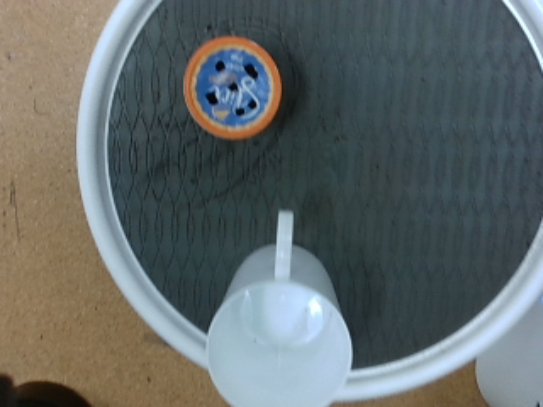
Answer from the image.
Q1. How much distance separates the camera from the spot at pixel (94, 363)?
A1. It's roughly 55.0 centimeters from the lens.

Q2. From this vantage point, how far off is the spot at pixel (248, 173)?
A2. Roughly 32.4 centimeters.

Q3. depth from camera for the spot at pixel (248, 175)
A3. Depth: 32.4 centimeters.

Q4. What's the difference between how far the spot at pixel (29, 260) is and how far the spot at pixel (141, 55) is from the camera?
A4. 21.7 centimeters.

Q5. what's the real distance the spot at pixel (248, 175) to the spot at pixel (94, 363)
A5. Around 34.2 centimeters.

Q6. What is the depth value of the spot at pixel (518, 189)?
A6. Its depth is about 31.9 centimeters.

